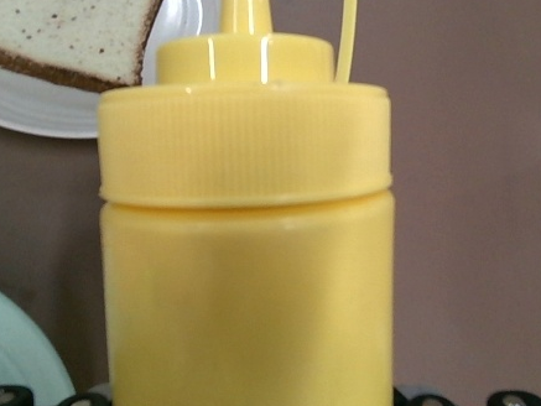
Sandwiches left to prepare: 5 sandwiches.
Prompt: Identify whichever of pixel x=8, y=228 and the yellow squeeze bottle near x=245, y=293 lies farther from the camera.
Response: Pixel x=8, y=228

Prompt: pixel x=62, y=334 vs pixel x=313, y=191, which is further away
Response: Pixel x=62, y=334

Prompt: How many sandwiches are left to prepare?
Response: There are 5 sandwiches left to prepare.

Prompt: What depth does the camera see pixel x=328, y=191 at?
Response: 0.083 m

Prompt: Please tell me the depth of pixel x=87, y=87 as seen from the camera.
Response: 0.264 m

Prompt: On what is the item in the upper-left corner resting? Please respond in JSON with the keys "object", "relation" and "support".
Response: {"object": "slice of bread", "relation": "on", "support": "white plate"}

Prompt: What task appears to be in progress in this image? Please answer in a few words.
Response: Possibly picking up a squeeze bottle.

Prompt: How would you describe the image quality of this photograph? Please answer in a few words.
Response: Slightly soft and grainy.

